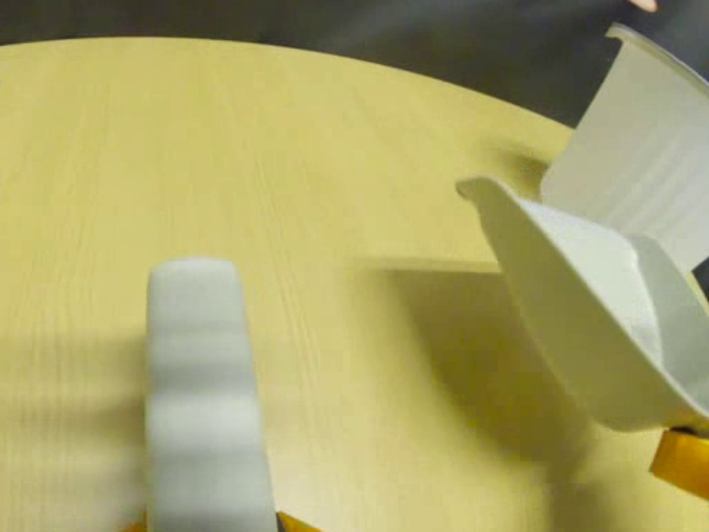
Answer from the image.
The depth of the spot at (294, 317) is 27 centimetres.
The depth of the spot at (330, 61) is 60 centimetres.
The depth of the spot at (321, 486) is 21 centimetres.
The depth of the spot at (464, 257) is 38 centimetres.
